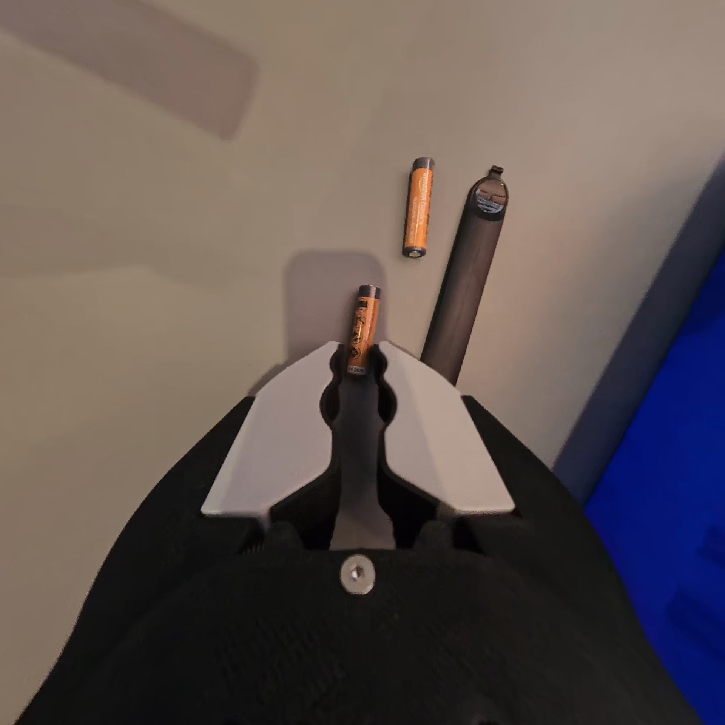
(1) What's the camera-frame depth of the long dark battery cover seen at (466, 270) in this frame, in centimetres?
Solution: 14.5
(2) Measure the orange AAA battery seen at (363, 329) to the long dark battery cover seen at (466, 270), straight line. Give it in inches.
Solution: 2.3
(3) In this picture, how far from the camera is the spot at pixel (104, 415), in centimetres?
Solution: 14.3
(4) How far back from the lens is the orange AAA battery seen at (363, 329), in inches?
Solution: 5.5
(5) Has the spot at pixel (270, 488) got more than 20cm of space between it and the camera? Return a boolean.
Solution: false
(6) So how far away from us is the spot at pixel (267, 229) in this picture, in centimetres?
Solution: 14.5
